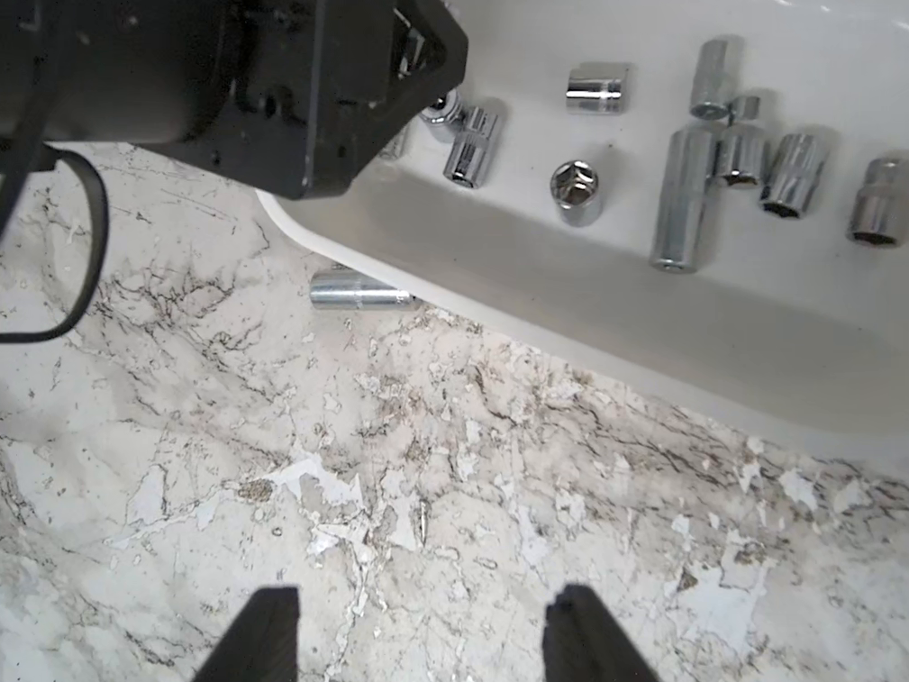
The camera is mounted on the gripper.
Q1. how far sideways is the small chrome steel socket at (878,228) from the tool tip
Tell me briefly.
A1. About 15.3 cm right, I think.

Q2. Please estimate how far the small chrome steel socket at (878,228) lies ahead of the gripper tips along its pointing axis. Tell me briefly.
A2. 12.2 cm ahead.

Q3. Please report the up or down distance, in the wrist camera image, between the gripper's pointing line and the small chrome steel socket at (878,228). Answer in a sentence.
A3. Move 1.5 cm up.

